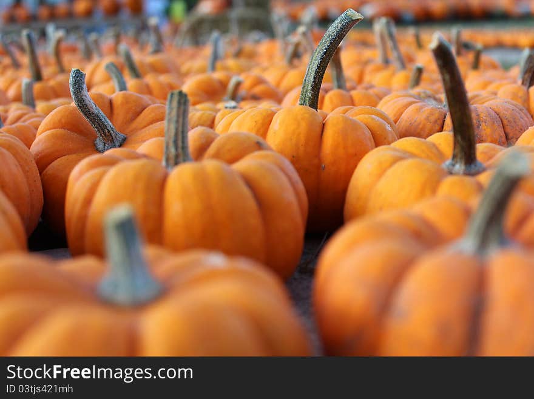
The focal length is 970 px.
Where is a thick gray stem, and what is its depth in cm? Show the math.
Location: (126, 263)
Edge pixels: (118, 206), (133, 305)
Span in the image = √((133 − 118)² + (305 − 206)²) = 100 px
True span ≈ 2.7 cm
Depth = focal length × true span / span in the image = 970 × 2.7 / 100 = 26.2 cm
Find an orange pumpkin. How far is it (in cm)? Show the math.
Location: (194, 195)
Edge pixels: (68, 183), (307, 206)
Span in the image = √((307 − 68)² + (206 − 183)²) = 240 px
True span ≈ 8.1 cm
Depth = focal length × true span / span in the image = 970 × 8.1 / 240 = 32.7 cm
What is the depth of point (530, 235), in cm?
28.0
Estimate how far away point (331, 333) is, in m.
0.27
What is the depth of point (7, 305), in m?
0.26
